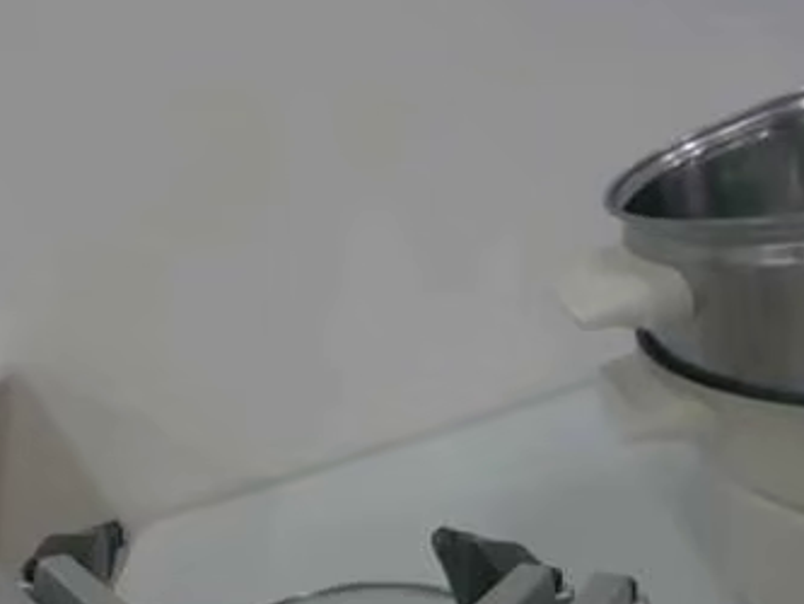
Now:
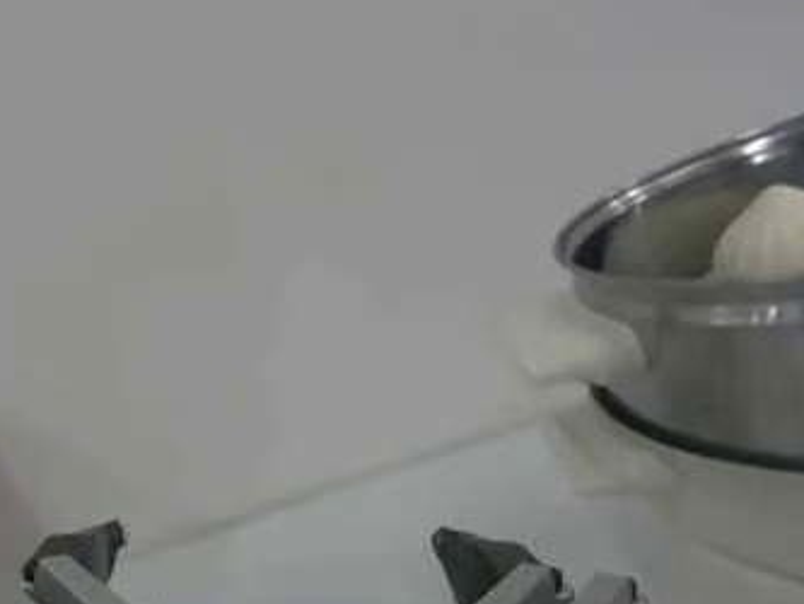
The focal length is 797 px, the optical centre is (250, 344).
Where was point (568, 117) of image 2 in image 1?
[623, 75]
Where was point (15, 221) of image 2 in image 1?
[71, 183]
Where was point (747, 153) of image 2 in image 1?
out of view
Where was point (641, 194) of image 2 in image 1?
[696, 147]
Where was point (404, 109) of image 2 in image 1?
[455, 70]
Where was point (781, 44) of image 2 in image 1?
out of view
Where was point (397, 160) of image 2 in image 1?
[447, 121]
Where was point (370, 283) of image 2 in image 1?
[419, 245]
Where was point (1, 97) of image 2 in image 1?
[58, 62]
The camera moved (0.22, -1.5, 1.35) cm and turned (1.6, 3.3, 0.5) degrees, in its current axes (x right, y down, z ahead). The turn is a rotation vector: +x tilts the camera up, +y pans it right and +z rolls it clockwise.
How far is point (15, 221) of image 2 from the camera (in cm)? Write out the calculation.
Match in image 1: (71, 183)
Lens distortion: small
Without the rotation = (71, 183) rotated by (-1.6, -3.3, -0.5) degrees = (22, 206)
Shift in y = 206 - 221 = -15 px
Pixels from centre = 206 - 344 = -138 px
Depth = (focal length * move down - pixels from centre * move ahead) / shift = (797 * (-1.5) - (-138) * 1.35) / (-15) = (-1195.5 - (-186.3)) / (-15) = -1009.2 / (-15) = 67.3 cm
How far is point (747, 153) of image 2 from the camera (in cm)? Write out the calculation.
Match in image 1: out of view, so can't triangulate
Depth: about 44.9 cm
